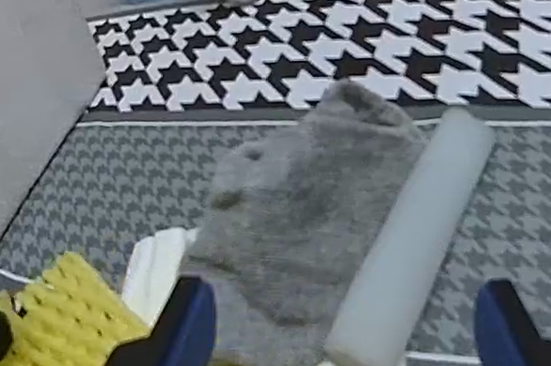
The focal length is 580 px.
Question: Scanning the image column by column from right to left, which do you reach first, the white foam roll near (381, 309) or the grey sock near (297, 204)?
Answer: the white foam roll

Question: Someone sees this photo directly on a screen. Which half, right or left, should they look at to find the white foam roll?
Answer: right

